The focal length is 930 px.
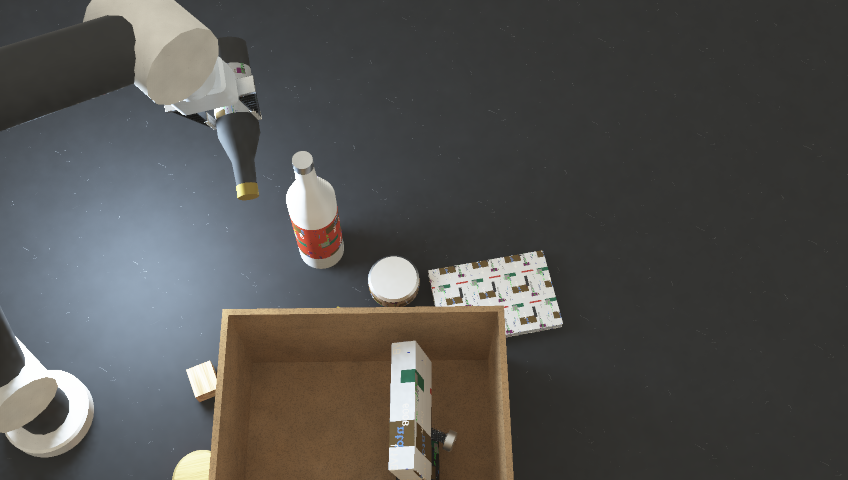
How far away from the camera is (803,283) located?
1585 mm

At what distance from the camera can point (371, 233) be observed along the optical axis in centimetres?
162.2

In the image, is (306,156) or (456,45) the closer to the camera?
(306,156)

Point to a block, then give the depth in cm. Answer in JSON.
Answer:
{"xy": [203, 380], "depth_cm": 147.8}

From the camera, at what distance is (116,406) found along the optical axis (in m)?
1.488

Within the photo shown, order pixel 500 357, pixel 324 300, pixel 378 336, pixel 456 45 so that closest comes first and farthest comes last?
pixel 500 357, pixel 378 336, pixel 324 300, pixel 456 45

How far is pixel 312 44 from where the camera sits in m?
1.796

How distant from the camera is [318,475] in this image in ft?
4.725

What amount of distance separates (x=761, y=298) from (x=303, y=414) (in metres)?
0.786

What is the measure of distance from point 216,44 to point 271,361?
0.622 metres

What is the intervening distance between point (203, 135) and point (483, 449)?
75.9 cm

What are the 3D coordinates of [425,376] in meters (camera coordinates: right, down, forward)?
(0.002, 0.202, 1.380)

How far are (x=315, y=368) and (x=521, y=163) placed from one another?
0.522m

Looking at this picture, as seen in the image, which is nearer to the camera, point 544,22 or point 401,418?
point 401,418

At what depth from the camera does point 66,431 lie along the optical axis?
1.436m

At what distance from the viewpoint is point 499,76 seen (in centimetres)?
176.6

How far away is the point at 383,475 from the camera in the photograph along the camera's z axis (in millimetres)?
1440

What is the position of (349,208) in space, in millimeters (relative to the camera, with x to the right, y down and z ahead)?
(-131, -55, 1643)
